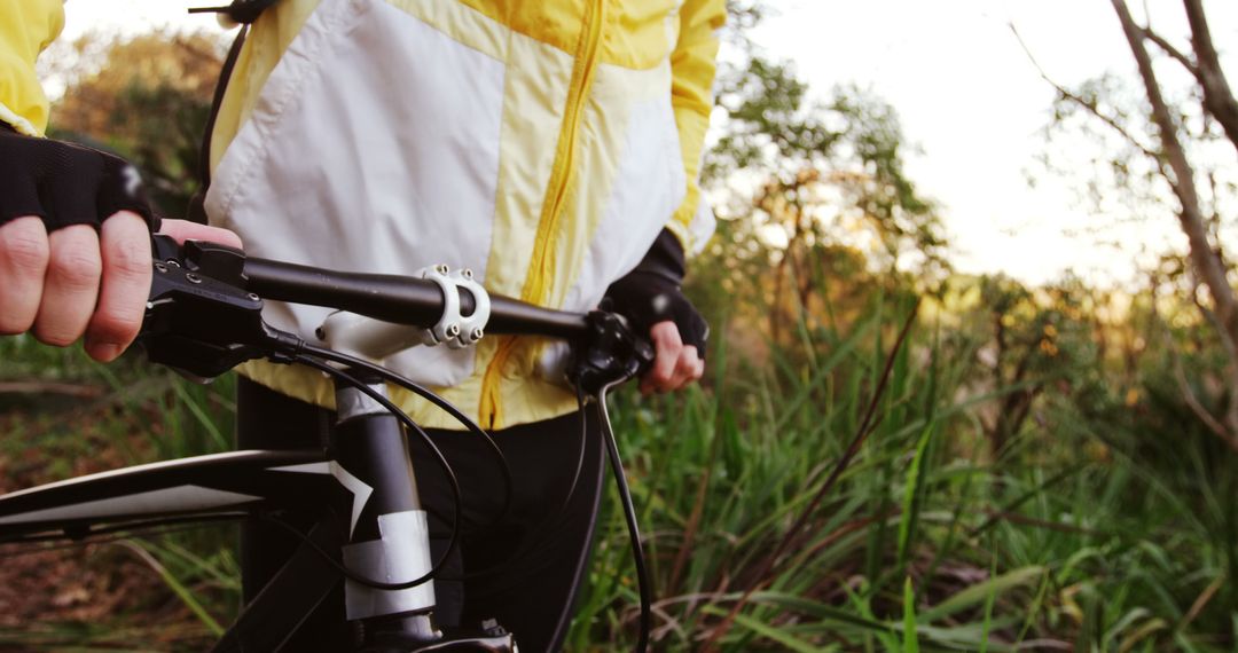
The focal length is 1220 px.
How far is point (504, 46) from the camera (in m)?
0.993
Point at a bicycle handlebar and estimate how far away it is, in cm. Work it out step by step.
Location: (241, 284)
Edge pixels: (151, 296), (649, 344)
Apparent size = √((649 - 151)² + (344 - 296)²) = 500 px
Physical size ≈ 29.9 cm
Distance = focal length · physical size / apparent size = 1220 · 29.9 / 500 = 73.0 cm
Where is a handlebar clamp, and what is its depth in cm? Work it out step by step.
Location: (452, 313)
Edge pixels: (453, 270), (461, 347)
Apparent size = √((461 - 453)² + (347 - 270)²) = 77 px
Physical size ≈ 5.3 cm
Distance = focal length · physical size / apparent size = 1220 · 5.3 / 77 = 84.0 cm
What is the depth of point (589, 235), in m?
1.084
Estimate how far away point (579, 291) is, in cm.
110.3
